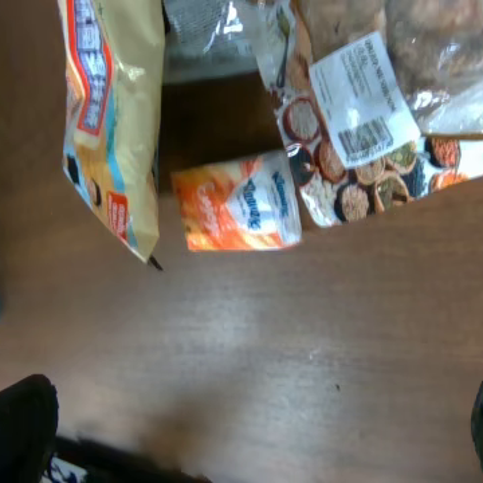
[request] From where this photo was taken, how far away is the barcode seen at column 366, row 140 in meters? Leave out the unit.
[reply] 0.194
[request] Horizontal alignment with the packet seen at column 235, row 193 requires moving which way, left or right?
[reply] left
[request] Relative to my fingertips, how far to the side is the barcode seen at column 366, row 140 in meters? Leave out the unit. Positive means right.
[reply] 0.045
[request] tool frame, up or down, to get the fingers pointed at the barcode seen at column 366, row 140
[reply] up
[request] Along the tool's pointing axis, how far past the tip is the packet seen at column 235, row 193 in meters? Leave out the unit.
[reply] 0.155
